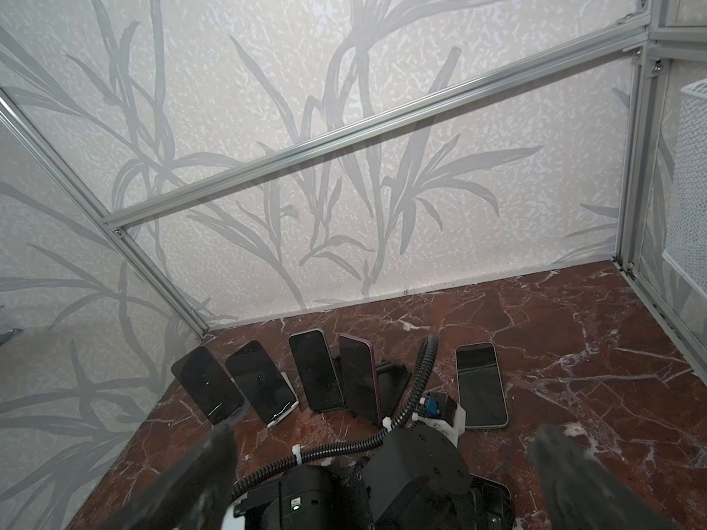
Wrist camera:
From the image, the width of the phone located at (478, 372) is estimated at 7.2 centimeters.
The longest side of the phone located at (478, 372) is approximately 14.2 centimeters.
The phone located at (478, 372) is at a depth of 52.4 centimeters.
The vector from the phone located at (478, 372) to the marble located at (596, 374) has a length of 17.6 centimeters.
